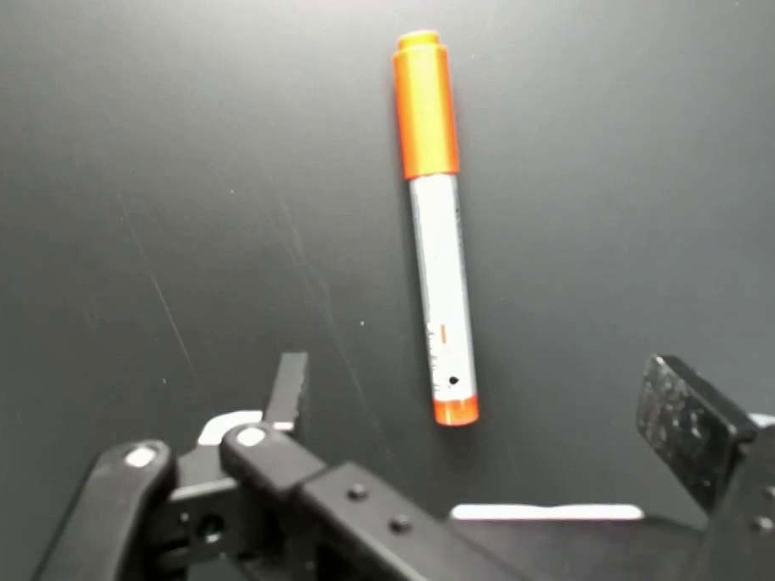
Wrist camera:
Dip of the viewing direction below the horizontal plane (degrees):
85
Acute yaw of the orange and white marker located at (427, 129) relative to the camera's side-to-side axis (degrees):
84
